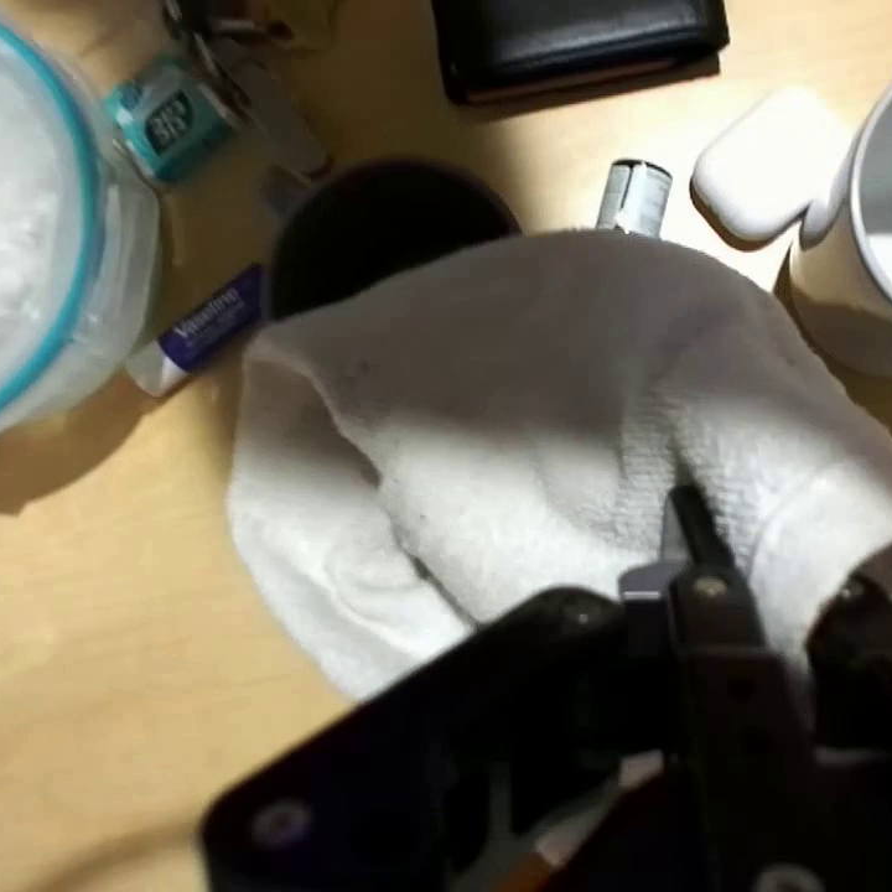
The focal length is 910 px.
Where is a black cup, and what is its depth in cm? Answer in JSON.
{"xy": [382, 224], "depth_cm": 32.9}
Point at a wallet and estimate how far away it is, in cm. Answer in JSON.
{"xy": [580, 45], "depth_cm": 35.9}
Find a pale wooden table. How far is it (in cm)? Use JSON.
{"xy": [89, 644], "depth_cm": 38.7}
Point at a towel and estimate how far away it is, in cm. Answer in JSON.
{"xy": [523, 409], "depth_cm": 18.0}
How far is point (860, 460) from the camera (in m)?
0.143
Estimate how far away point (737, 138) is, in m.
0.359
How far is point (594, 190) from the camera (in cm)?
37.6
